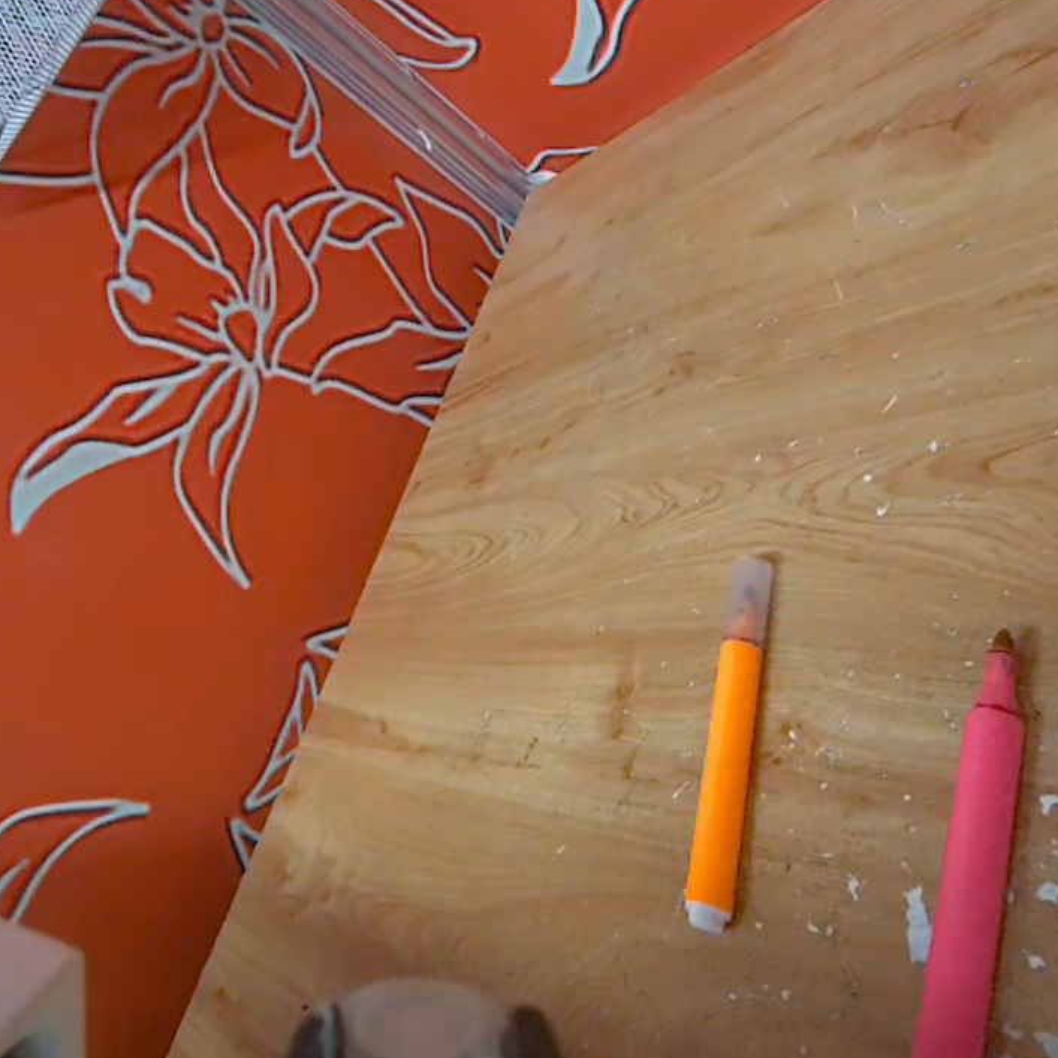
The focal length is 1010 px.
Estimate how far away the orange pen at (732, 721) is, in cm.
36.3
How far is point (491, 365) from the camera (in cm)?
75.3
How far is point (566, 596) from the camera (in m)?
0.519
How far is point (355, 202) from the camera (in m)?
0.841
